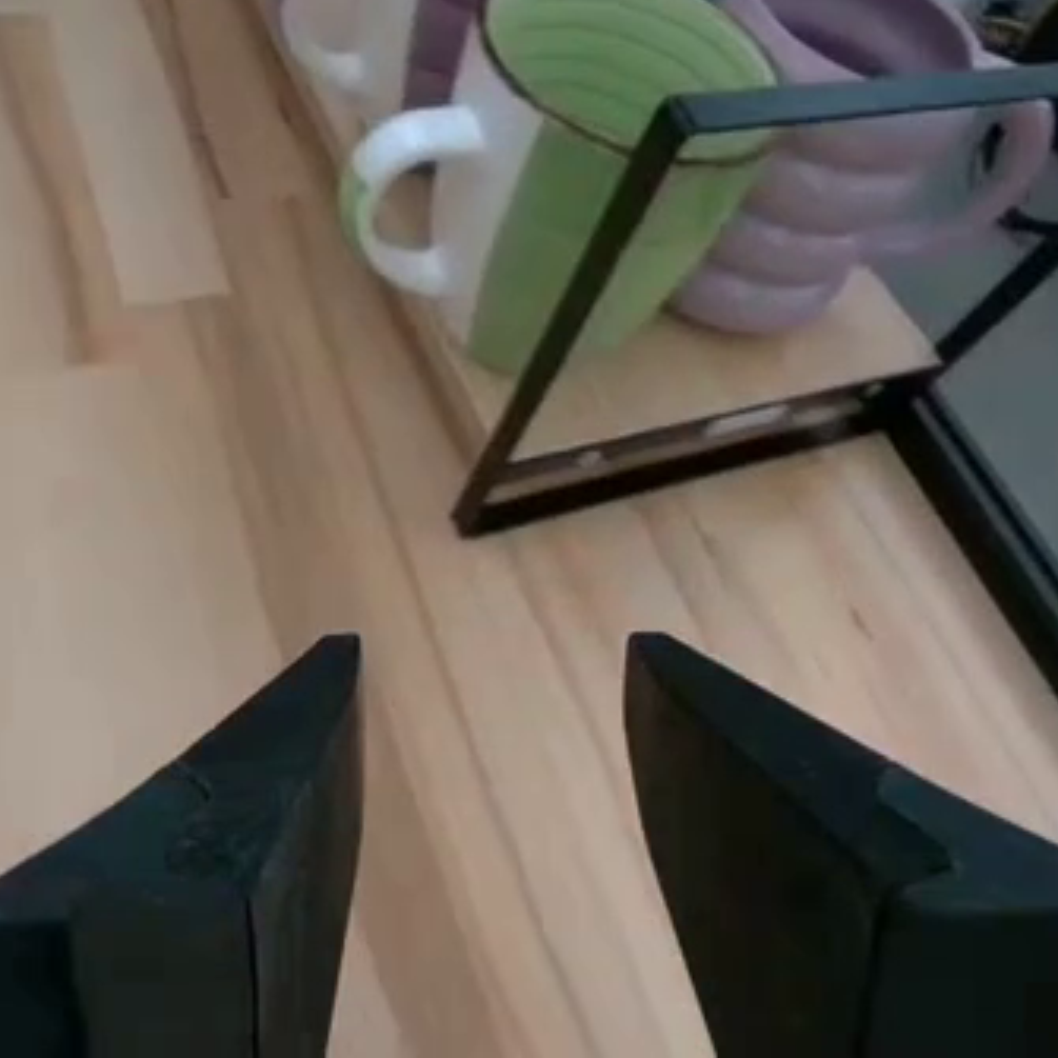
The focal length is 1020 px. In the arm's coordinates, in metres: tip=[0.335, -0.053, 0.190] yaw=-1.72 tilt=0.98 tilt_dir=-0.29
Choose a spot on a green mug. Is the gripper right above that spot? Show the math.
Green mug: at (595, 42)
Spot straight below the gripper: (297, 988)
Error right in the image ≈ 0.056 m
Error up in the image ≈ 0.229 m
Image right, in the arm's axes = (cos(yaw), sin(yaw)) = (cos(-1.72), sin(-1.72)) = (-0.149, -0.989)
Image up, in the arm's axes = (-sin(yaw), cos(yaw)) = (0.989, -0.149)
Move = error right × image right + error up × image up = 0.056 × (-0.149, -0.989) + 0.229 × (0.989, -0.149) = (0.218, -0.090) m
Goal = tip + move = (0.335, -0.053) + (0.218, -0.090) = (0.553, -0.143) m
Distance to move = √(0.218² + (-0.090)²) = 0.236 m
Lined up (within 0.02 m)? 0.236 ≥ 0.02, so no
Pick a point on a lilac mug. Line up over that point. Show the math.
Lilac mug: at (835, 11)
Spot straight below the gripper: (297, 988)
Error right in the image ≈ 0.140 m
Error up in the image ≈ 0.270 m
Image right, in the arm's axes = (cos(yaw), sin(yaw)) = (cos(-1.72), sin(-1.72)) = (-0.149, -0.989)
Image up, in the arm's axes = (-sin(yaw), cos(yaw)) = (0.989, -0.149)
Move = error right × image right + error up × image up = 0.140 × (-0.149, -0.989) + 0.270 × (0.989, -0.149) = (0.246, -0.179) m
Goal = tip + move = (0.335, -0.053) + (0.246, -0.179) = (0.581, -0.232) m
Distance to move = √(0.246² + (-0.179)²) = 0.304 m
Lined up before moving (within 0.02 m)? 0.304 ≥ 0.02, so no
